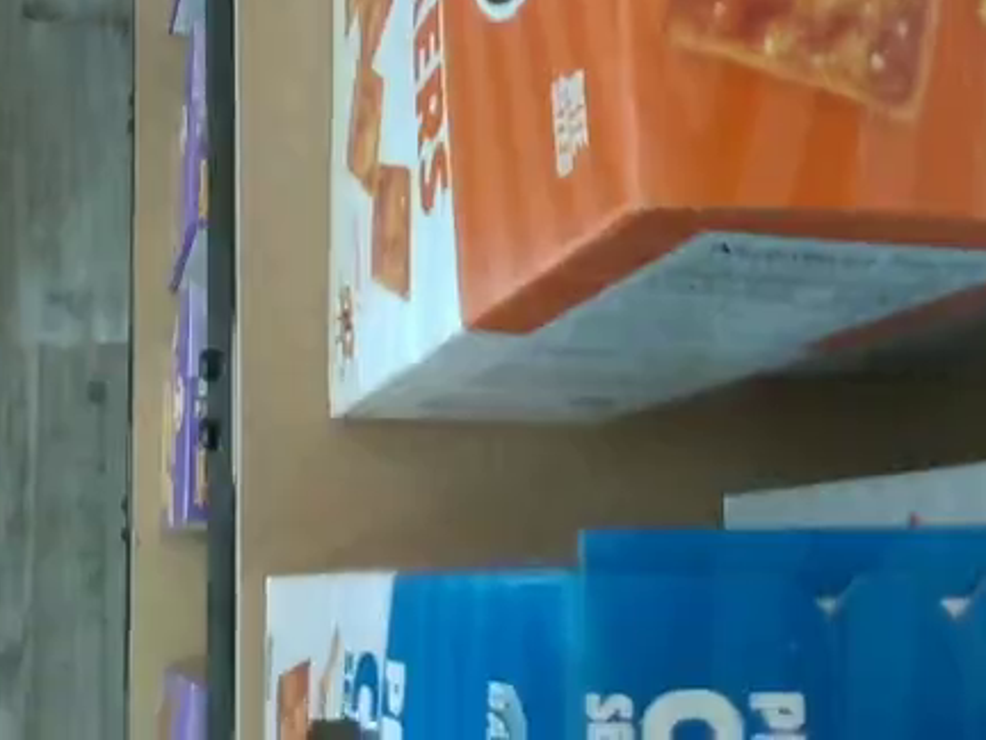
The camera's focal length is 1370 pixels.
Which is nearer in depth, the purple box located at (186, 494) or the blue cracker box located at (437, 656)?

The blue cracker box.

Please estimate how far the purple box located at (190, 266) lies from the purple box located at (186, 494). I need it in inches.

Approximately 7.2 inches.

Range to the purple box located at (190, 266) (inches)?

Approximately 36.1 inches.

